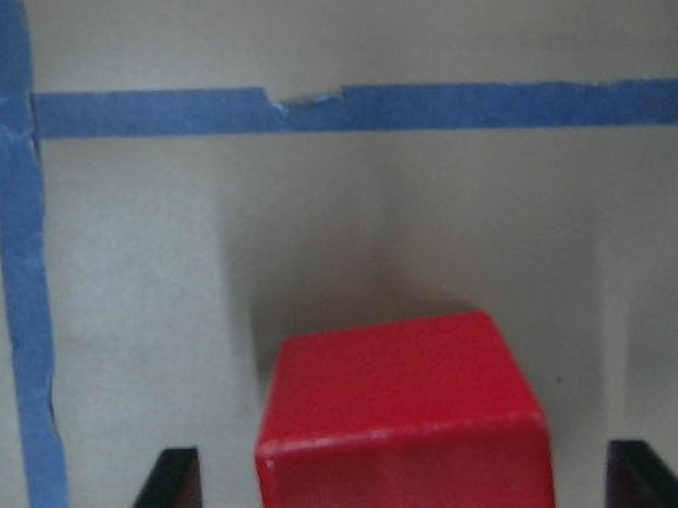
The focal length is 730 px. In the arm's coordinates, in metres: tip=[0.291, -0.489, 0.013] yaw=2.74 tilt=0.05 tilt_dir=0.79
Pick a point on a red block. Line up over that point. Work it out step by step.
Red block: at (402, 446)
Where the gripper would land: (400, 470)
Offset right in the image: about -0.001 m
Offset up in the image: about 0.026 m
Image right, in the arm's axes = (cos(yaw), sin(yaw)) = (cos(2.74), sin(2.74)) = (-0.920, 0.391)
Image up, in the arm's axes = (-sin(yaw), cos(yaw)) = (-0.391, -0.920)
Move = offset right * image right + offset up * image up = -0.001 * (-0.920, 0.391) + 0.026 * (-0.391, -0.920) = (-0.009, -0.024) m
Goal = tip + move = (0.291, -0.489) + (-0.009, -0.024) = (0.282, -0.513) m
Distance to move = sqrt((-0.009)^2 + (-0.024)^2) = 0.026 m
Already lined up (within 0.02 m)? 0.026 >= 0.02, so no
